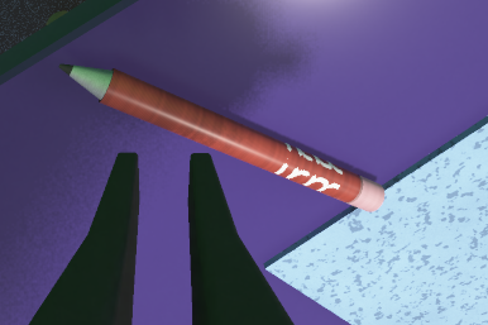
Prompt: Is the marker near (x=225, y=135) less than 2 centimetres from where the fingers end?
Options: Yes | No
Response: No

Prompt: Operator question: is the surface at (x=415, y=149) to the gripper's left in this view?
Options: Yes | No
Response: No

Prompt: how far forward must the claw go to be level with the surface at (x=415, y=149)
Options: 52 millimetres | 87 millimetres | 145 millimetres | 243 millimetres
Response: 52 millimetres

